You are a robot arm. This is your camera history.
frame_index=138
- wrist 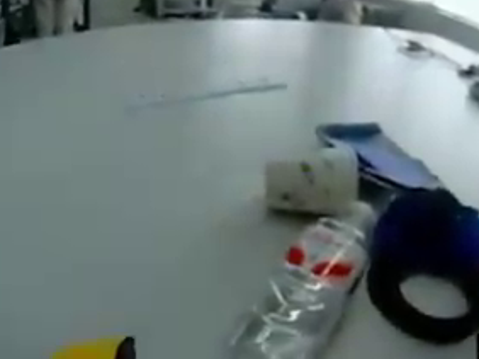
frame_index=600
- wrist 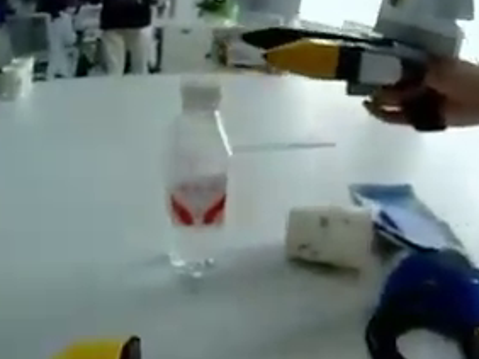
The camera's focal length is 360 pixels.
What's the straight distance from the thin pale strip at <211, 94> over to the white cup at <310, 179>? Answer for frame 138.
That's roughly 320 millimeters.

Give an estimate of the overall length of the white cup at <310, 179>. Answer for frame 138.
82 millimeters, roughly.

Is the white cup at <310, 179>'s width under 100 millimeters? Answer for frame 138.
yes

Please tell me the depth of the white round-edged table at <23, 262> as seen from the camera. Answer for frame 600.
Somewhere near 282 millimeters.

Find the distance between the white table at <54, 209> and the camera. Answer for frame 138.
It's roughly 290 millimeters from the lens.

